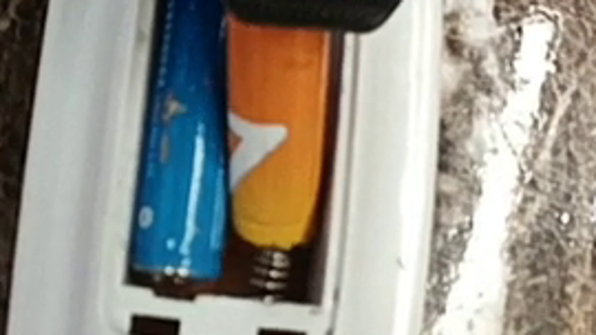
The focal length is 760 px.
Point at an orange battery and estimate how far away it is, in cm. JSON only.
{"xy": [281, 69], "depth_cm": 7.7}
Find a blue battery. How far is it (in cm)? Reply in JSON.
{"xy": [184, 186], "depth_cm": 8.2}
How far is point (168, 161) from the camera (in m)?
0.082
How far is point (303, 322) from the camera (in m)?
0.080
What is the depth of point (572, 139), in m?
0.102
